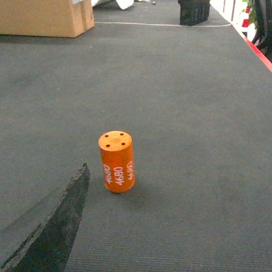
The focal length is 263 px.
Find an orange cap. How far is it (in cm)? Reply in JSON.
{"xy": [117, 162], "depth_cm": 35.0}
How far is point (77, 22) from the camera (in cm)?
115.7
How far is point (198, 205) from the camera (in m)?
0.367
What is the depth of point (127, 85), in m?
0.729
